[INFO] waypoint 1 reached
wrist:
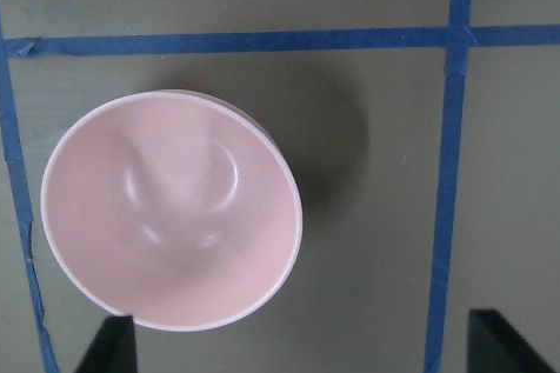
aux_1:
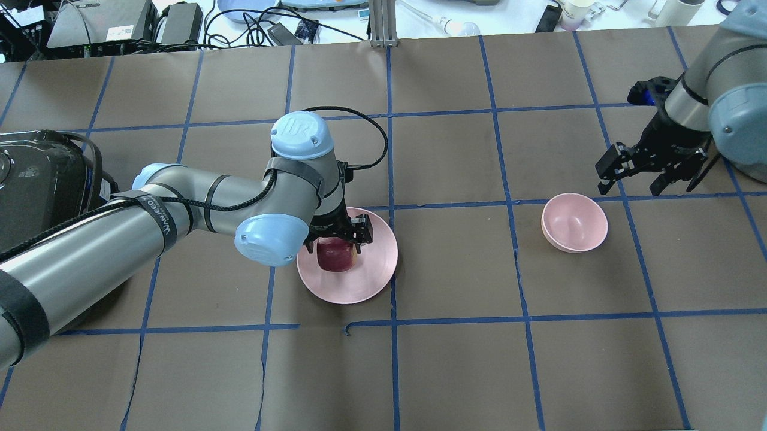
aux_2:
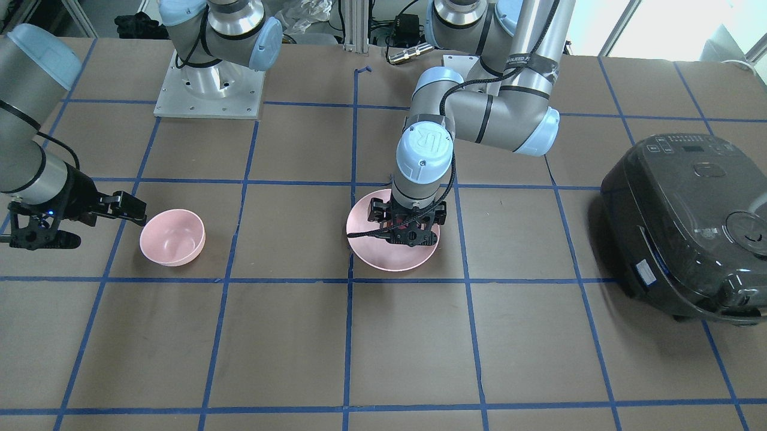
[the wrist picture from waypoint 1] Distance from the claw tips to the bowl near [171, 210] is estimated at 6 inches.
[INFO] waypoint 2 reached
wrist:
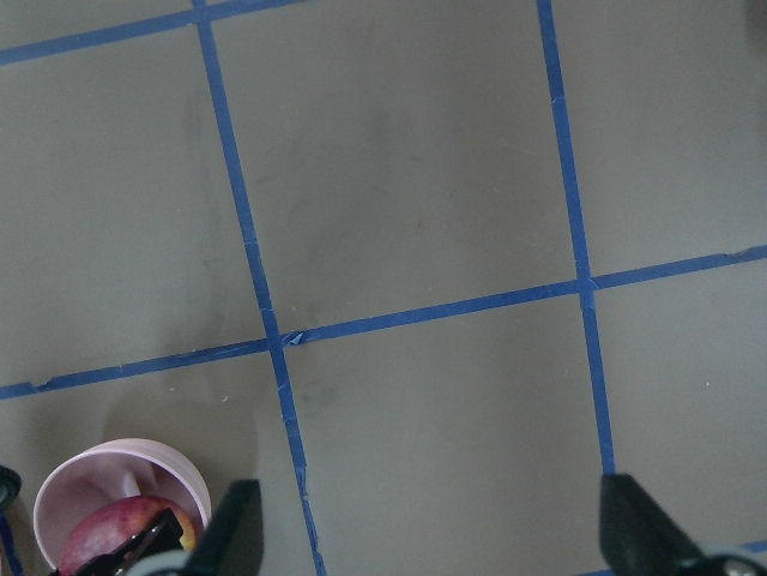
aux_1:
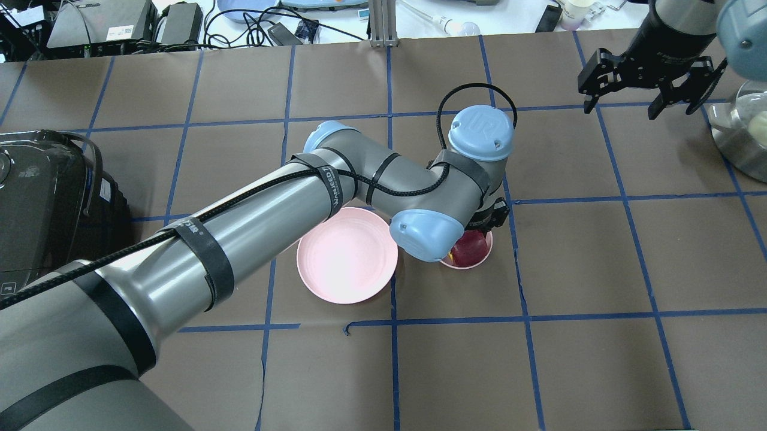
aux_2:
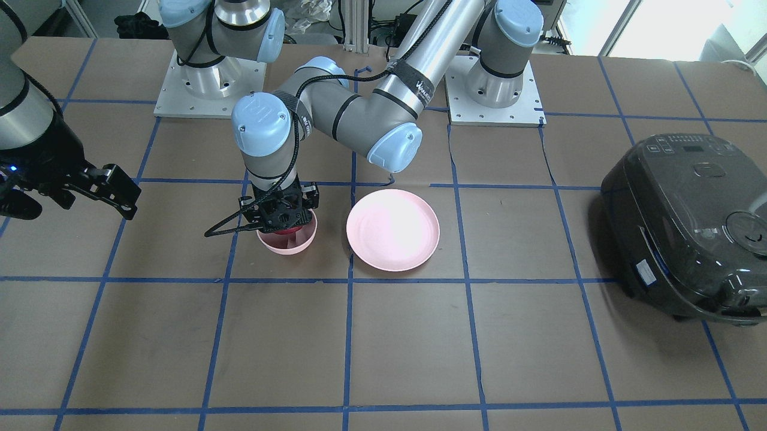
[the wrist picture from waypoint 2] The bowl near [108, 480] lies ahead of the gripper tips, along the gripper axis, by 10 inches.
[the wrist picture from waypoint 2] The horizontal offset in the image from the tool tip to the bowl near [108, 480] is 9 inches to the left.
